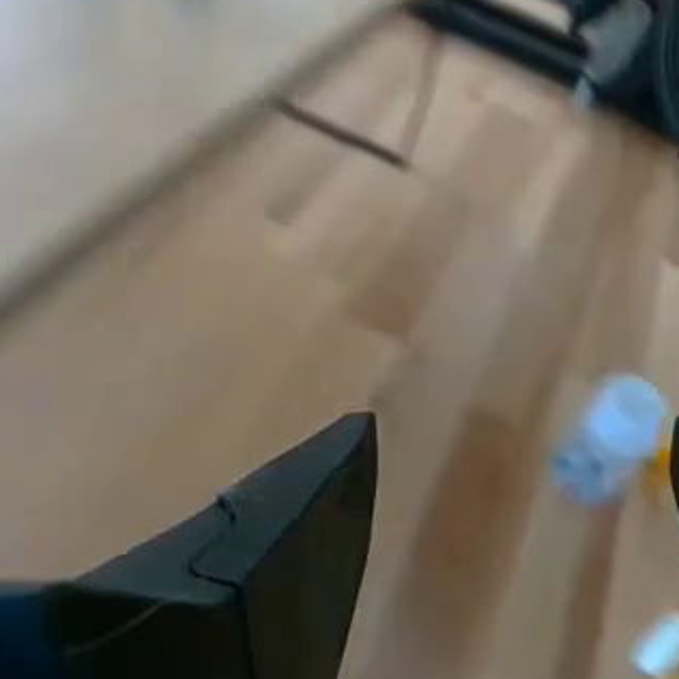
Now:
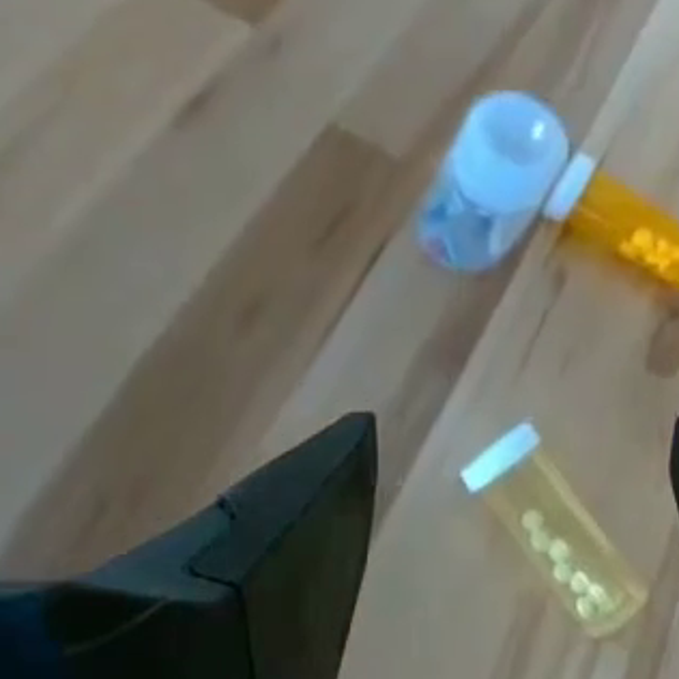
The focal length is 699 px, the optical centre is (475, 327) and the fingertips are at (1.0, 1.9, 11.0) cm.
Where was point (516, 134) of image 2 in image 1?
[631, 400]
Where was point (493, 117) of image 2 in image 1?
[617, 393]
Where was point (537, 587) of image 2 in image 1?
out of view
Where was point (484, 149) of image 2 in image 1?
[616, 415]
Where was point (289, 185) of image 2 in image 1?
[453, 455]
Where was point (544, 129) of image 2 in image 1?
[650, 394]
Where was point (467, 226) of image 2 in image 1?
[586, 471]
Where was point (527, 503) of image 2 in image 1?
out of view
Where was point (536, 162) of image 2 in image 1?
[647, 417]
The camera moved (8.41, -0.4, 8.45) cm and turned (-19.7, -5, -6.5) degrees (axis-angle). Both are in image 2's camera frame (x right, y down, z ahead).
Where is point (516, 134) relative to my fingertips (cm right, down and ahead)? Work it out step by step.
Same point in image 1: (631, 400)
Lens distortion: small
Without the rotation = (631, 400) rotated by (19.7, 5, 6.5) degrees = (705, 177)
Shift in x = 705 - 516 = 189 px
Pixels from centre = 705 - 475 = 230 px
Depth = (focal length × move right - pixels from centre × move ahead) / shift = (699 × 8.41 - 230 × 8.45) / 189 = (5878.59 - 1943.5) / 189 = 3935.09 / 189 = 20.8 cm
Right of the camera = (x - centre x) × depth / focal length = (516 - 475) × 20.8 / 699 = 1.2 cm
Down from the camera = (y - centre y) × depth / focal length = (134 - 327) × 20.8 / 699 = -5.7 cm
From the fingertips = (right, down, depth) - fingertips = (1.2, -5.7, 20.8) - (1.0, 1.9, 11.0) = (0.2, -7.6, 9.8) cm
Between the fingers? no
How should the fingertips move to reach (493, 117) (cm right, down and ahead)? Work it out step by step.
Same point in image 1: (617, 393)
Lens distortion: small
Without the rotation = (617, 393) rotated by (19.7, 5, 6.5) degrees = (692, 168)
Shift in x = 692 - 493 = 199 px
Pixels from centre = 692 - 475 = 217 px
Depth = (focal length × move right - pixels from centre × move ahead) / shift = (699 × 8.41 - 217 × 8.45) / 199 = (5878.59 - 1833.65) / 199 = 4044.94 / 199 = 20.3 cm
Right of the camera = (x - centre x) × depth / focal length = (493 - 475) × 20.3 / 699 = 0.5 cm
Down from the camera = (y - centre y) × depth / focal length = (117 - 327) × 20.3 / 699 = -6.1 cm
From the fingertips = (right, down, depth) - fingertips = (0.5, -6.1, 20.3) - (1.0, 1.9, 11.0) = (-0.5, -8.0, 9.3) cm
Between the fingers? no
